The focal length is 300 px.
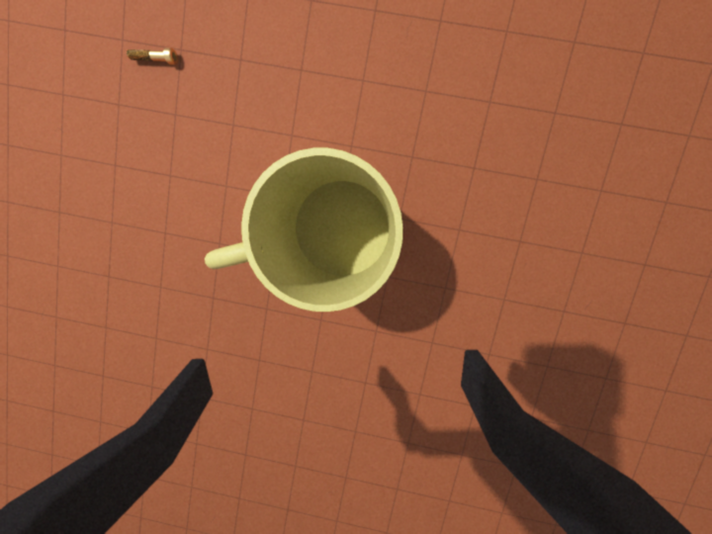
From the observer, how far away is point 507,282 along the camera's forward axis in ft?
0.69

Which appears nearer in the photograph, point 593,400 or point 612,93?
point 612,93

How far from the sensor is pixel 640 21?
181 mm

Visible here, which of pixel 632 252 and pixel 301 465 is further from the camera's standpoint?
pixel 301 465

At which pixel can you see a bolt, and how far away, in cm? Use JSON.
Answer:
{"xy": [153, 55], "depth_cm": 19.7}

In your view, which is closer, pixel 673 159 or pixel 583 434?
pixel 673 159

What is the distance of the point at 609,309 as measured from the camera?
0.21 metres

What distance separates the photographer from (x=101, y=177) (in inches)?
8.61

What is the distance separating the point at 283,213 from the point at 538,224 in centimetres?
16.8

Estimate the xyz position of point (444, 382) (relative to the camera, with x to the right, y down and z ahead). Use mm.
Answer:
(66, 86, 223)

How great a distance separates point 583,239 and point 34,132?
395 millimetres

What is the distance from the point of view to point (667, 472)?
8.67 inches

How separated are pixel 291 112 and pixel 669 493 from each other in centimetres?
38.9

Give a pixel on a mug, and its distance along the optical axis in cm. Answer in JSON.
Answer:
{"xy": [318, 230], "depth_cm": 20.9}

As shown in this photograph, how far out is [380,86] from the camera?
196 millimetres

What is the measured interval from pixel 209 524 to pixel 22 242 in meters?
0.27

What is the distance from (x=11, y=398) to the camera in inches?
9.91

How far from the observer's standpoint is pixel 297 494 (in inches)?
9.66

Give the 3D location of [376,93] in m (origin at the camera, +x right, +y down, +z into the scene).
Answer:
(0.013, -0.114, 0.197)
